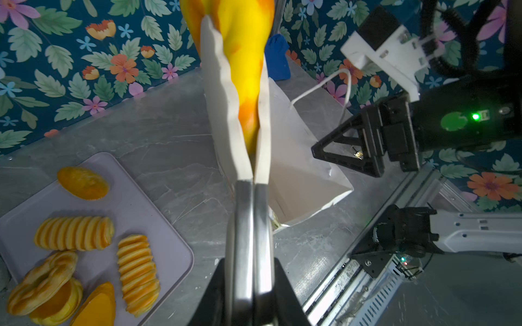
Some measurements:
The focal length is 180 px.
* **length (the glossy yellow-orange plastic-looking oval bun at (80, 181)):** 0.115 meters
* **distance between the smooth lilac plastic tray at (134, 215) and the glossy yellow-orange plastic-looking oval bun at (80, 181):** 0.134 meters
